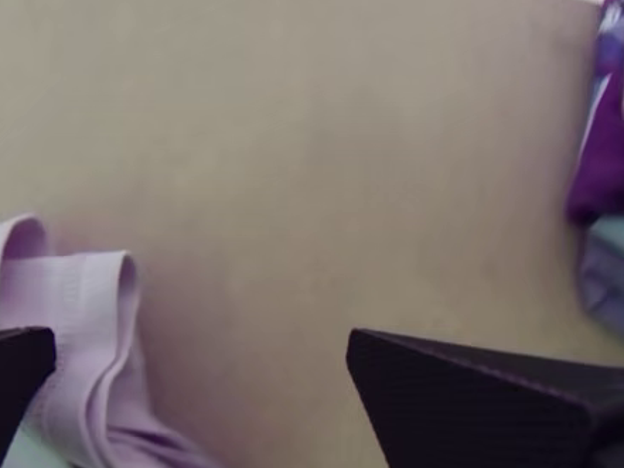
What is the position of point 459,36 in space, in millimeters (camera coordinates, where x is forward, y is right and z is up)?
(202, 71, 87)

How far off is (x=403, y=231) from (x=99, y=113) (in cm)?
12.4

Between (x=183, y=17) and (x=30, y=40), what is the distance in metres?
0.070

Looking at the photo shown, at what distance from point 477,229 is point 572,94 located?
0.306 ft

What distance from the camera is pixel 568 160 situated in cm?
19.4

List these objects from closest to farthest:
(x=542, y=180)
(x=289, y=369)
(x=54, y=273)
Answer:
(x=54, y=273)
(x=289, y=369)
(x=542, y=180)

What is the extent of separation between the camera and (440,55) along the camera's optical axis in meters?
0.197

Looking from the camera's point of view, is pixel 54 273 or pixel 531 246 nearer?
pixel 54 273

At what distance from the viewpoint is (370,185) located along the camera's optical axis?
0.178 meters

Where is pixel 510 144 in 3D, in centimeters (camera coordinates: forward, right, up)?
(19.1, 8.5, 3.6)

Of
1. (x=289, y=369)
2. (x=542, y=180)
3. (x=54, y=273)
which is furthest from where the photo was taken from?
(x=542, y=180)

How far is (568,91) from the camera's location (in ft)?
0.669

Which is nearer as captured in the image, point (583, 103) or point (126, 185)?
point (126, 185)

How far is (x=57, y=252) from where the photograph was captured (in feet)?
0.512

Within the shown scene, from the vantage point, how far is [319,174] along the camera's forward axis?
176 mm

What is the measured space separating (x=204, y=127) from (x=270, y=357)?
8.6 centimetres

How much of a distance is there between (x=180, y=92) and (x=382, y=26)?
0.092 metres

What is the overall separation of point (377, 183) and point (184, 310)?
83mm

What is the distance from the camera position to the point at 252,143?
17.6cm

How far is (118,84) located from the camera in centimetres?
17.5

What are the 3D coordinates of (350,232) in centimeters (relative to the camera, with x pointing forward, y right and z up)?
(17.3, 1.4, 0.0)

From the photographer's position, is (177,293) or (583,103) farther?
(583,103)

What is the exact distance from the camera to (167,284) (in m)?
0.159
